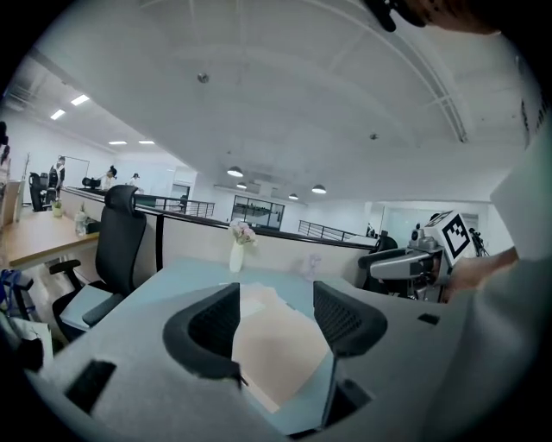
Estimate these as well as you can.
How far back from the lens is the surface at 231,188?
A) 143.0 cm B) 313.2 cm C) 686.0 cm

C

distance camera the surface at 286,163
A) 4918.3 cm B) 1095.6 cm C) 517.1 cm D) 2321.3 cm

C

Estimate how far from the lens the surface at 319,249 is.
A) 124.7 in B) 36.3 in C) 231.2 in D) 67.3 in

B

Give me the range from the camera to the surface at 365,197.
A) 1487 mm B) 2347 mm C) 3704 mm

C

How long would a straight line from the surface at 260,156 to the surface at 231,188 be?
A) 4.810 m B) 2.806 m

B

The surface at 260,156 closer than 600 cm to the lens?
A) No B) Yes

B

